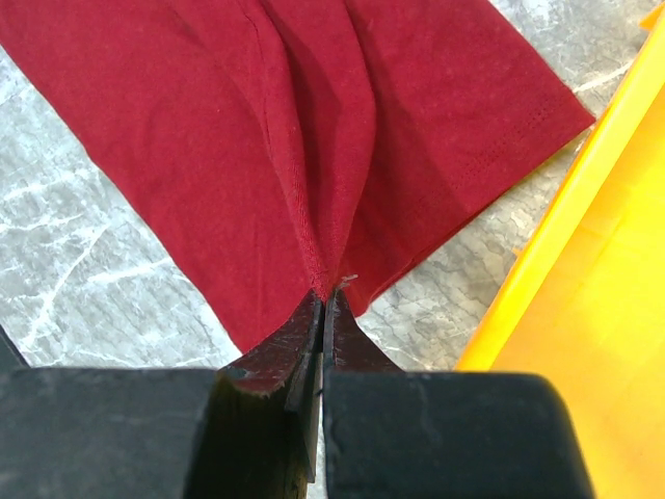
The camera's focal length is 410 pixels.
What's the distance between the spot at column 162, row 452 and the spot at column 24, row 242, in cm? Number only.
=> 37.9
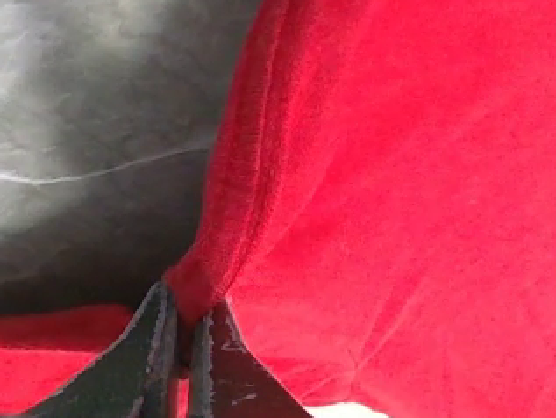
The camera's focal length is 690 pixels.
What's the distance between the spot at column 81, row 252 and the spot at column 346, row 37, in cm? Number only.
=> 10.0
